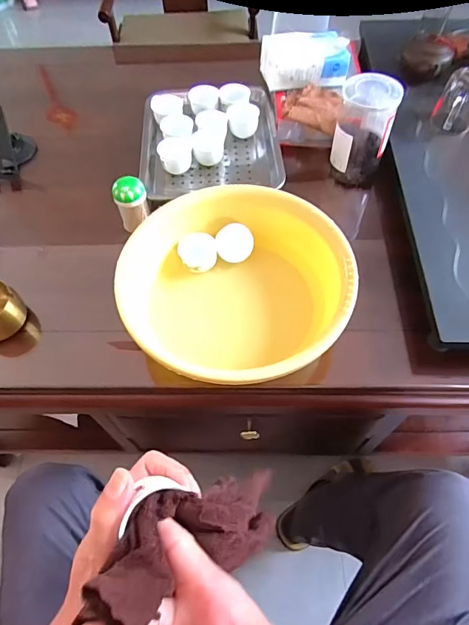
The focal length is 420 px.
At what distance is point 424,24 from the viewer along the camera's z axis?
806mm

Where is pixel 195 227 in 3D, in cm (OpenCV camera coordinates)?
(-5.6, -12.2, 59.9)

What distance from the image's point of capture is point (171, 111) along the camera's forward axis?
2.409 feet

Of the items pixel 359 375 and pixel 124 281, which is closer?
pixel 124 281

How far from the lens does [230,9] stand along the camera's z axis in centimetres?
142.6

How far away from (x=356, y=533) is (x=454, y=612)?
6.23 inches

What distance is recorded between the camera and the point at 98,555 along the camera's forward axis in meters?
0.26

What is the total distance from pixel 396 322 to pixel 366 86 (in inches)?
13.57

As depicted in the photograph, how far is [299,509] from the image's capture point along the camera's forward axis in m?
0.82

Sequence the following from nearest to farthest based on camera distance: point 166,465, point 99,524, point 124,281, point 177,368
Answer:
point 99,524
point 166,465
point 177,368
point 124,281

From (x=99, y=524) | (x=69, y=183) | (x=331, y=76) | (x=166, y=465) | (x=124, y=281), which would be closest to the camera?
(x=99, y=524)

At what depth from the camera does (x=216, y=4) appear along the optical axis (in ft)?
4.68

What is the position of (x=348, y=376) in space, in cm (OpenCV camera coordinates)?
(16.6, 9.3, 60.8)

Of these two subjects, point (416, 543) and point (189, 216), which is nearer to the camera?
point (416, 543)

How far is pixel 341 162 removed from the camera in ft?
2.23

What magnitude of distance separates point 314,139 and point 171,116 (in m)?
0.25

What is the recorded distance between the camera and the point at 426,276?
541mm

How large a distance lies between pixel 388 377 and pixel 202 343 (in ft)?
0.88

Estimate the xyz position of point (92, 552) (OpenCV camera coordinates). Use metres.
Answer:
(-0.089, 0.150, 0.260)

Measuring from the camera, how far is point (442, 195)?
0.62 meters

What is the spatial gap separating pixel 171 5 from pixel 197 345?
140.2 centimetres

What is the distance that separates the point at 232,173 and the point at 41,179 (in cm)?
36.3
